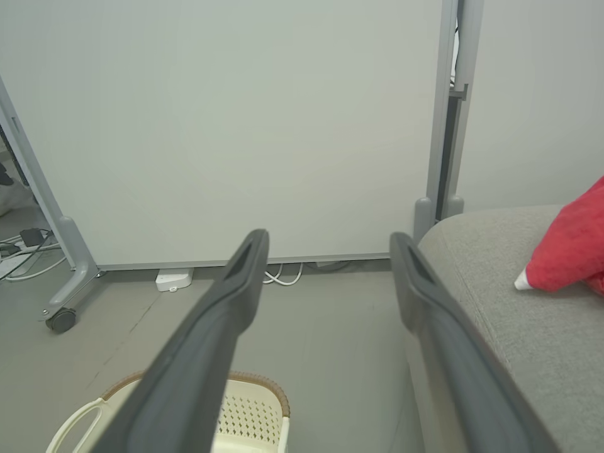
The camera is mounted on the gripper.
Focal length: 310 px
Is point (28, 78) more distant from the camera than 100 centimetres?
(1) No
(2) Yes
(1)
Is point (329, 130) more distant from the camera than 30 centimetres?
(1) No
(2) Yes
(2)
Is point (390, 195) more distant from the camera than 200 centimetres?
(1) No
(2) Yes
(1)
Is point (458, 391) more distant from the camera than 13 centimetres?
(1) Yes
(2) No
(2)
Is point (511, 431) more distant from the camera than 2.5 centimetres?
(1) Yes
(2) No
(1)
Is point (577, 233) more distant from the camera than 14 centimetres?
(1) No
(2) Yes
(2)
